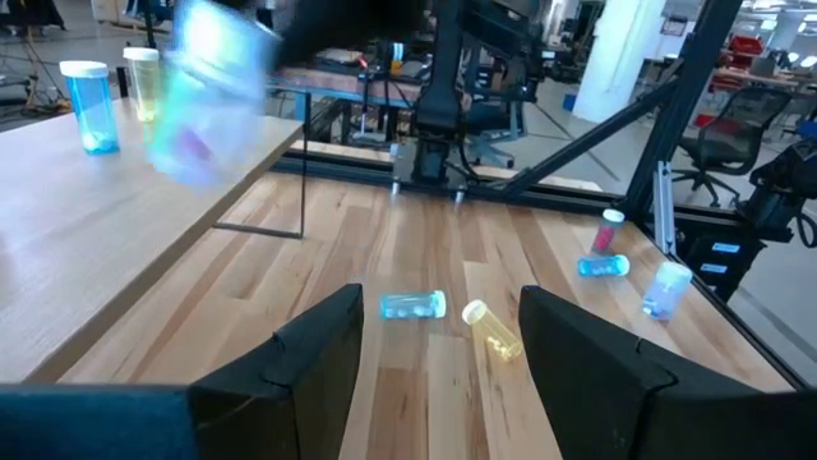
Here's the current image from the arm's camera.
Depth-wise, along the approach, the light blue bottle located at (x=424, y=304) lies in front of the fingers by 27.2 cm.
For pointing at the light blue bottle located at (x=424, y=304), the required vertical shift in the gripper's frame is down.
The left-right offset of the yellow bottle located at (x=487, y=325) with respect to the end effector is 6.6 cm right.
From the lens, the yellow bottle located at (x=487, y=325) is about 42.2 cm away.
